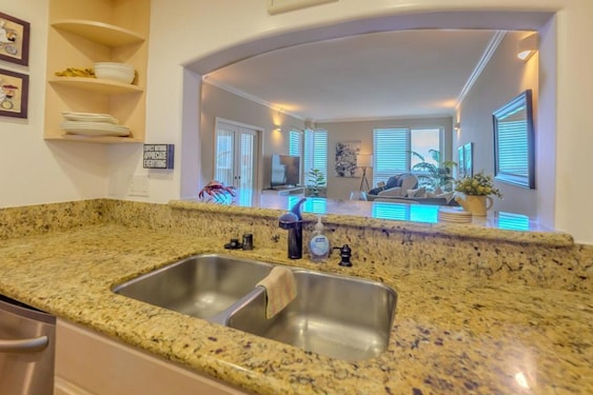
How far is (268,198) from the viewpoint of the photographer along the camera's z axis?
1897 mm

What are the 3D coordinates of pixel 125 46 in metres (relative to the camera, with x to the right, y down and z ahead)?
(-1.04, -0.92, 1.76)

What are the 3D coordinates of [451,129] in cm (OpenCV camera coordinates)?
(370, -164, 682)

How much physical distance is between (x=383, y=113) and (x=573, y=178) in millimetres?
6387

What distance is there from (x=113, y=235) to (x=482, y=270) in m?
1.71

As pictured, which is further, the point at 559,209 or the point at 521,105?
the point at 521,105

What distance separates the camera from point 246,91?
17.1 ft

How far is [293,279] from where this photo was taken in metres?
1.09

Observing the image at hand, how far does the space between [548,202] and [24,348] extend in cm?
174

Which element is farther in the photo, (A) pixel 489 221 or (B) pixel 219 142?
(B) pixel 219 142

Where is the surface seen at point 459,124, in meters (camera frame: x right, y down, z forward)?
(3.10, -1.39, 5.42)

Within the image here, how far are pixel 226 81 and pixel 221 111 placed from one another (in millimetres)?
496

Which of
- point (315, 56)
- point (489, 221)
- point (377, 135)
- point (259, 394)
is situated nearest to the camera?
point (259, 394)

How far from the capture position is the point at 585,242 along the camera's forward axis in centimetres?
93

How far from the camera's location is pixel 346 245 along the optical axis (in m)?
1.17

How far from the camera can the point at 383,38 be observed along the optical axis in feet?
9.60

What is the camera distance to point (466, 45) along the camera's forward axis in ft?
10.1

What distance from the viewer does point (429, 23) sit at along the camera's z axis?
118cm

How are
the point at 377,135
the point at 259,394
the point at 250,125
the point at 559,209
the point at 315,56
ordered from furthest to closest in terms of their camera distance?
the point at 377,135
the point at 250,125
the point at 315,56
the point at 559,209
the point at 259,394

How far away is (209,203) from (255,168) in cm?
450

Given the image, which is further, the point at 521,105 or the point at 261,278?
the point at 521,105

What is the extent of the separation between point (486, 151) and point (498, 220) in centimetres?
260

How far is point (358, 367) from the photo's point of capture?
1.86ft
